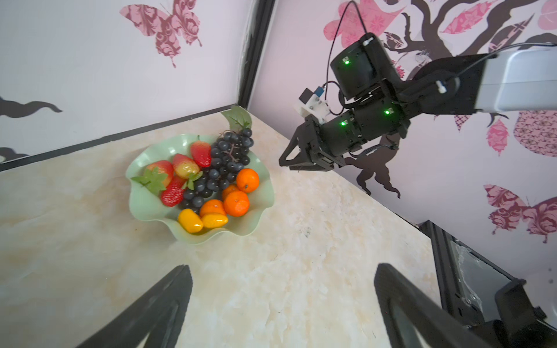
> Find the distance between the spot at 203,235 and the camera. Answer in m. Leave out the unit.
0.28
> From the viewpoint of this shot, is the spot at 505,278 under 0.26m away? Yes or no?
no
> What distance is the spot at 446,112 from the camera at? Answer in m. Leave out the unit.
0.22
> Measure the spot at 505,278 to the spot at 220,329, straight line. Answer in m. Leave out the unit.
0.73
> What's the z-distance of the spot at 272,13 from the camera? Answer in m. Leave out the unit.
0.59
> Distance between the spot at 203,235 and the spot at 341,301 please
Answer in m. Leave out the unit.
0.25
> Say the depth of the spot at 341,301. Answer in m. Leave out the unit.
0.32
